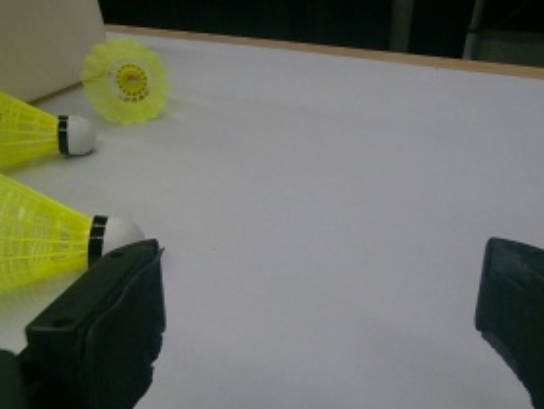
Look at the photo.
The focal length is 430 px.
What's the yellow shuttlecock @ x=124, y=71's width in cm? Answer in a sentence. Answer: It measures about 6.3 centimetres.
